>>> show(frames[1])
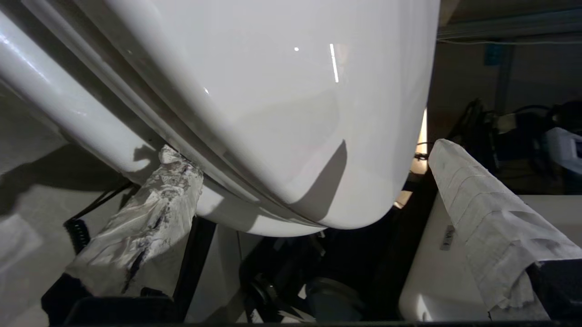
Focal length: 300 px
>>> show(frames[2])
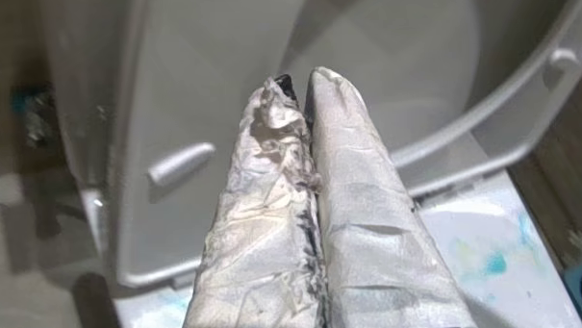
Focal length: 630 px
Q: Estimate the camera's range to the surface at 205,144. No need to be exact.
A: About 15 inches
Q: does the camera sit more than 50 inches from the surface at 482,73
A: No
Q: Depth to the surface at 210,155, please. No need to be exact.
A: About 15 inches
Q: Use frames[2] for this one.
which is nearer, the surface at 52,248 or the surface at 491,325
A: The surface at 491,325
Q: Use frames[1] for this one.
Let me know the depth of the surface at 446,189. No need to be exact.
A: About 5 inches
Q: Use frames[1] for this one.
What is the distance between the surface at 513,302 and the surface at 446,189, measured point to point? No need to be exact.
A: About 2 inches
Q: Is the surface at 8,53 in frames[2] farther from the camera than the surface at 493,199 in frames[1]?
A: Yes
